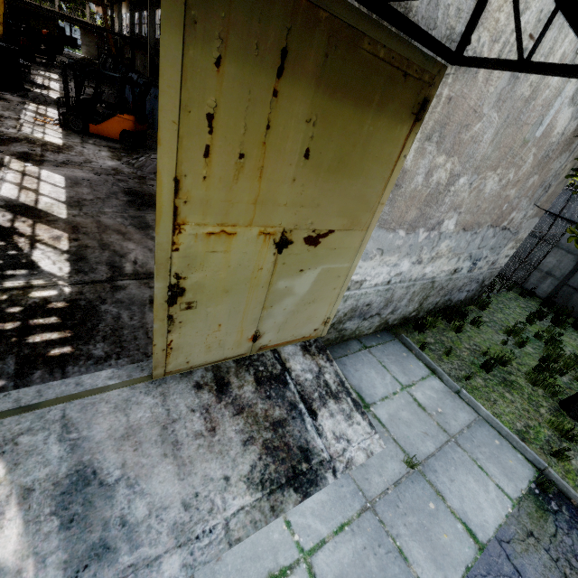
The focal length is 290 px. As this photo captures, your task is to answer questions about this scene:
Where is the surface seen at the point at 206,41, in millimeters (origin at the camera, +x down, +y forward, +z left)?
(-1659, 1934, 553)

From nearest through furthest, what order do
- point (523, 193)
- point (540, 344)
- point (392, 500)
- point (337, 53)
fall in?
point (337, 53)
point (392, 500)
point (523, 193)
point (540, 344)

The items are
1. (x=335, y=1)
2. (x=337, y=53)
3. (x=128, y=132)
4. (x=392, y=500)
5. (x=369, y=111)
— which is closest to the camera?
(x=335, y=1)

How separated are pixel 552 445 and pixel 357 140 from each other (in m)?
6.13

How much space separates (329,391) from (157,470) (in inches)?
97.0

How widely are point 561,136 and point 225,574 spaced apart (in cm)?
839

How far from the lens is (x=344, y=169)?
318 cm

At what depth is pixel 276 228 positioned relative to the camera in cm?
318

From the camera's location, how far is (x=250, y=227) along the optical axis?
2.99m

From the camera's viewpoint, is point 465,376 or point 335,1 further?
point 465,376

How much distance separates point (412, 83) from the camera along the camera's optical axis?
2979 mm

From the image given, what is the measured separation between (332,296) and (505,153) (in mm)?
3724

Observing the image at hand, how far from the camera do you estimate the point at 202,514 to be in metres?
2.90

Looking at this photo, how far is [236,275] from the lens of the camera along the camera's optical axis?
3271 mm

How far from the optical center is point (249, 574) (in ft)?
8.81

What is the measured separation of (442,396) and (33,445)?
231 inches

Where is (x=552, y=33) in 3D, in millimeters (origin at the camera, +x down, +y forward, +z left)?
(-3235, 3664, -3338)

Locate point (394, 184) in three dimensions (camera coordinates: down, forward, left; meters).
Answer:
(-1.36, 3.76, -1.37)

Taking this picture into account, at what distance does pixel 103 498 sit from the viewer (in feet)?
8.87

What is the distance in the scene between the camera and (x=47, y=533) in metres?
2.44

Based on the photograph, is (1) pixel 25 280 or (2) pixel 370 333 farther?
(2) pixel 370 333

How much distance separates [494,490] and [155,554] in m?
4.35

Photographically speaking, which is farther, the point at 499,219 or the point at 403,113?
the point at 499,219
